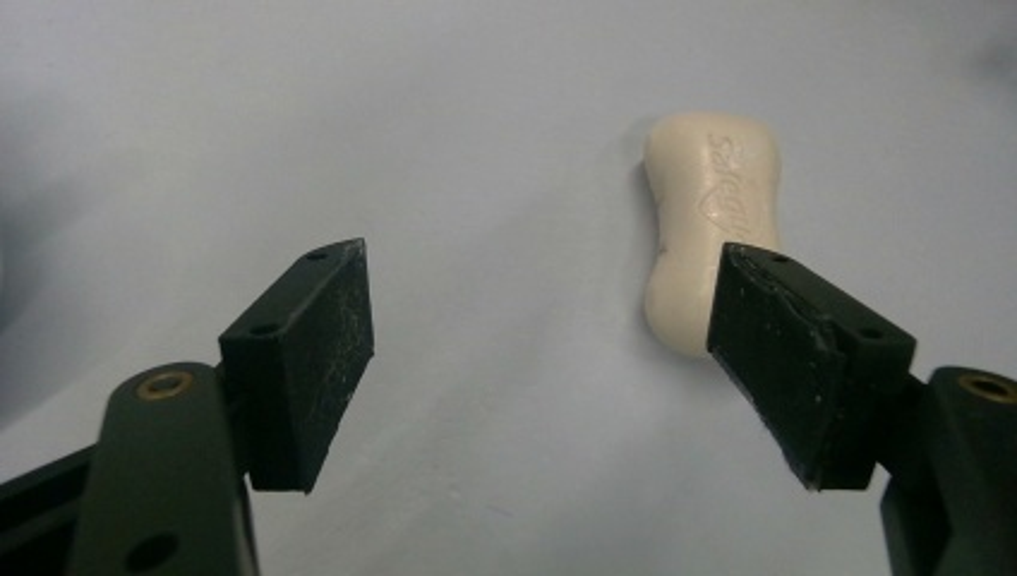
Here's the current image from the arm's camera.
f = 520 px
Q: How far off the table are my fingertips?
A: 7.8 centimeters
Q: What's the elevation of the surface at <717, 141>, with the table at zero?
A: 3.1 centimeters
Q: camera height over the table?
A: 17.8 centimeters
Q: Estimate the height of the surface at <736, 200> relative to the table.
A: 3.1 centimeters
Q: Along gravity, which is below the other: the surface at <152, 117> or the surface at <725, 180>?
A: the surface at <152, 117>
